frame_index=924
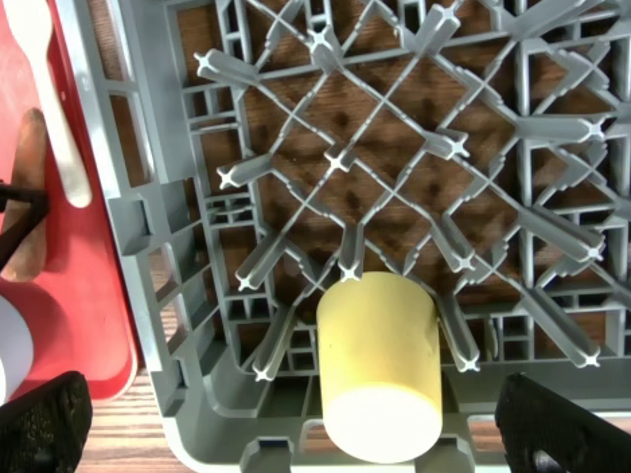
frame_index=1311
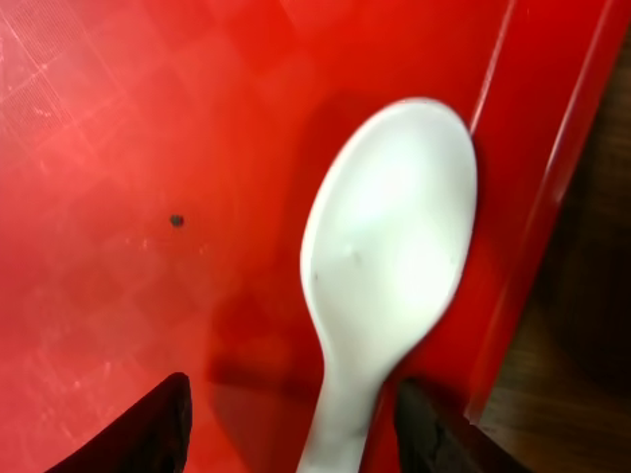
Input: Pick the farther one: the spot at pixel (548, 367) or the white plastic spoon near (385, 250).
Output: the spot at pixel (548, 367)
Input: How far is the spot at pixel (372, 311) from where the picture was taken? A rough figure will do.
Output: 87 millimeters
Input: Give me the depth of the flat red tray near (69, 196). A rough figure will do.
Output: 88 millimeters
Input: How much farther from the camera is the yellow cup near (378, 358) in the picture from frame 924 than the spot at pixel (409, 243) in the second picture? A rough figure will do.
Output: 125 millimeters
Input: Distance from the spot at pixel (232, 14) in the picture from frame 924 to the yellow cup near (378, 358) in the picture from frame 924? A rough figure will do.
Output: 213 millimeters
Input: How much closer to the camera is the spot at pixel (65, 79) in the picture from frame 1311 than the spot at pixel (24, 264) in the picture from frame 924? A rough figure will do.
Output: 213 millimeters
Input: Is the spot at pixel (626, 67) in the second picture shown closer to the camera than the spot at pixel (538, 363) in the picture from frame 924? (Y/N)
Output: Y
